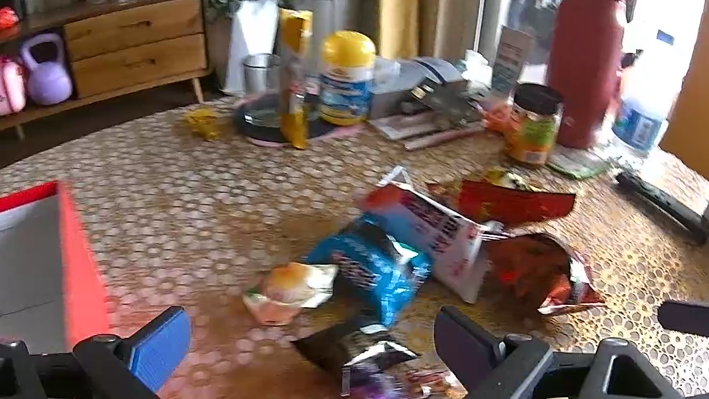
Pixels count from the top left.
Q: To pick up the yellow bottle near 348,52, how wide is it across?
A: Approx. 5.9cm
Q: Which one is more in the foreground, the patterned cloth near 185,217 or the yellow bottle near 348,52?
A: The patterned cloth
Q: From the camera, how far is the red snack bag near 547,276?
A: Approx. 27.4cm
